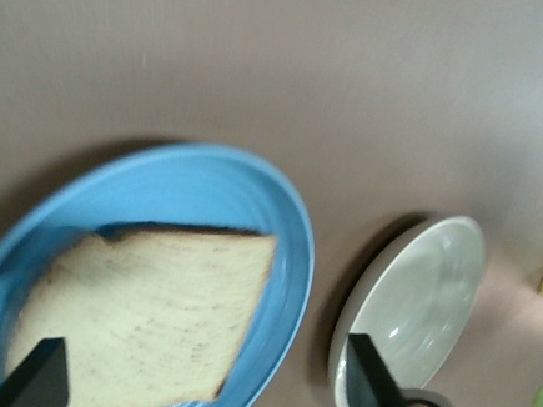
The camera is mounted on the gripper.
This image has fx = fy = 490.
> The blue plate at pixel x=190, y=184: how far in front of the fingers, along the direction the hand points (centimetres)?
Approx. 8.4 centimetres.
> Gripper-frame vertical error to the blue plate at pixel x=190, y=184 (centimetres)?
4.6 centimetres up.
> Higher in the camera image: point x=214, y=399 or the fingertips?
The fingertips.
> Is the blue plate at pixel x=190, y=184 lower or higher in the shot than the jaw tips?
Higher.
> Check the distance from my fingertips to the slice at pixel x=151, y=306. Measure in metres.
Approx. 0.076 metres.
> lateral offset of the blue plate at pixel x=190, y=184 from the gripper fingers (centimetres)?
1.5 centimetres to the left.
